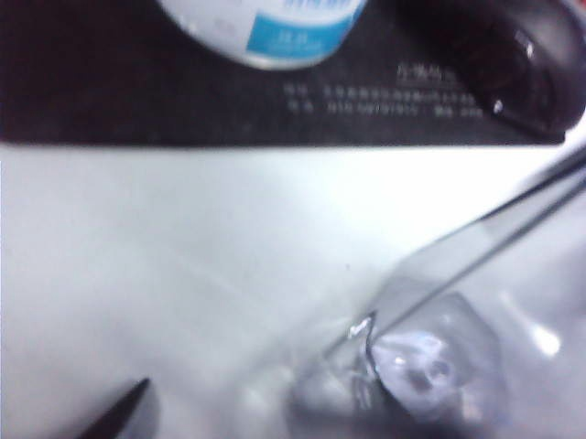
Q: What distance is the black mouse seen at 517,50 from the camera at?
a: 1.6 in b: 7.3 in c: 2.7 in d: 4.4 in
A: b
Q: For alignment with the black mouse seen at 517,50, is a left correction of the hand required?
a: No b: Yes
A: a
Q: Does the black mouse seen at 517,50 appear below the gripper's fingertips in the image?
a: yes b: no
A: b
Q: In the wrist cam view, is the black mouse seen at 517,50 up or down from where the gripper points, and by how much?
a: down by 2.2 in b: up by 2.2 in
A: b
